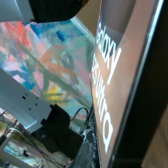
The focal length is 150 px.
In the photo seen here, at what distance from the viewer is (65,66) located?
1.060 metres

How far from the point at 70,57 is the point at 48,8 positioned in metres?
0.828

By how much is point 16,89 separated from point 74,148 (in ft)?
0.647

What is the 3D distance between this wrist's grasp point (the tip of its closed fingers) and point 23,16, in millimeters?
167

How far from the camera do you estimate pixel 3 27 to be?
1.031 metres

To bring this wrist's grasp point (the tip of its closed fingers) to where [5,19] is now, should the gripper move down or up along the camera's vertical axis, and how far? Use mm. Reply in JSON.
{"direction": "up", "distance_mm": 115}

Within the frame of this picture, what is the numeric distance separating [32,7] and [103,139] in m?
0.167

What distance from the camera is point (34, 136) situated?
0.339m

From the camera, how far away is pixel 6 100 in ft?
1.014

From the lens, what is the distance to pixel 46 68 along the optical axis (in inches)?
45.09

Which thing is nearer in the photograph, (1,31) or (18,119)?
(18,119)

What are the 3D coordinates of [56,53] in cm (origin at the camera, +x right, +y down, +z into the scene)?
(-17.5, -20.0, 101.1)

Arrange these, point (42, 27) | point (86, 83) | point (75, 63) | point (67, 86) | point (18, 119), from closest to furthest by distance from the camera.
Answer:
point (18, 119) < point (42, 27) < point (75, 63) < point (86, 83) < point (67, 86)

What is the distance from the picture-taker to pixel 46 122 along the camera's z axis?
0.346 meters

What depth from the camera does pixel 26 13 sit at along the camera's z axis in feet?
0.596

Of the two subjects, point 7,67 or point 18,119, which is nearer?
point 18,119

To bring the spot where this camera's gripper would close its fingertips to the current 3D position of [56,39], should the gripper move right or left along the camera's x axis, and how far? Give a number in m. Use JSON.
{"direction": "left", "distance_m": 0.175}

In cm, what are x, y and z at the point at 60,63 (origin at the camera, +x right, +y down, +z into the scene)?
(-16.2, -14.0, 106.1)

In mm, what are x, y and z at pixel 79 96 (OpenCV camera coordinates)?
(-35, 99, 1220)

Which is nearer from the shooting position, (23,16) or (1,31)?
(23,16)

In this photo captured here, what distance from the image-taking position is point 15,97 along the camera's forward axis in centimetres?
32.0

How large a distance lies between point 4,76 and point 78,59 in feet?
2.246

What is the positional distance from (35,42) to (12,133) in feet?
3.022

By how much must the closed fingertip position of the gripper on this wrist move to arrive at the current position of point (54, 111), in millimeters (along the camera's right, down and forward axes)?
(-78, 33, 279)

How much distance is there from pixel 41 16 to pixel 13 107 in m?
0.208

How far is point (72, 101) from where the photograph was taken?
129.7 cm

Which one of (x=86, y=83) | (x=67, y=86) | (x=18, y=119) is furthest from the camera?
(x=67, y=86)
